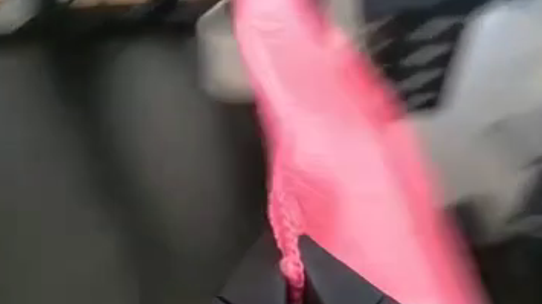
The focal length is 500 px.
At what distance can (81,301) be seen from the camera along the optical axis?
14.01 inches

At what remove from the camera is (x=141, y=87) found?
1.909ft

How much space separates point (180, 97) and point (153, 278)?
25.2 cm

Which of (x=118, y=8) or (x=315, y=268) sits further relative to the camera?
(x=118, y=8)

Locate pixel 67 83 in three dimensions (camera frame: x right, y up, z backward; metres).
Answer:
(-0.244, 0.082, -0.581)

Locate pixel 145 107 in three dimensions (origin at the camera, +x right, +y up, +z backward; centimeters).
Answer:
(-14.1, 4.9, -54.9)

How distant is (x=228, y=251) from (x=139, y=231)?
0.258ft

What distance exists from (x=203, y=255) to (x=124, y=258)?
0.210 feet

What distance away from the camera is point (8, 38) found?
25.80 inches

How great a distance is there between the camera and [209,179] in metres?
0.465

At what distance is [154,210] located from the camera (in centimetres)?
43.2

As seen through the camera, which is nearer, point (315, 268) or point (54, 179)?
point (315, 268)

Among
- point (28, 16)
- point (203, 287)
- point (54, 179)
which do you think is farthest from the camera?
point (28, 16)

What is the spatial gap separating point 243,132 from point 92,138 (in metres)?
0.158

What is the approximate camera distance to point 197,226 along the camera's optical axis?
0.418 m

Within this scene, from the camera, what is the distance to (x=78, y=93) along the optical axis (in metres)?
0.565

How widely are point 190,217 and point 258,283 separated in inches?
14.06

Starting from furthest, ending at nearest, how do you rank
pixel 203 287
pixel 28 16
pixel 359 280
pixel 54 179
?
pixel 28 16, pixel 54 179, pixel 203 287, pixel 359 280

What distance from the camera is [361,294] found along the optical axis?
0.075 meters

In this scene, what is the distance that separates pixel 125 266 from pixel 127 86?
268 millimetres

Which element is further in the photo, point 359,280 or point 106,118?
point 106,118

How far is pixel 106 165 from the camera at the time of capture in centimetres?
47.4

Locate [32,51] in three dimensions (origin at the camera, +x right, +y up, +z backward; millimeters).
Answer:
(-315, 133, -638)
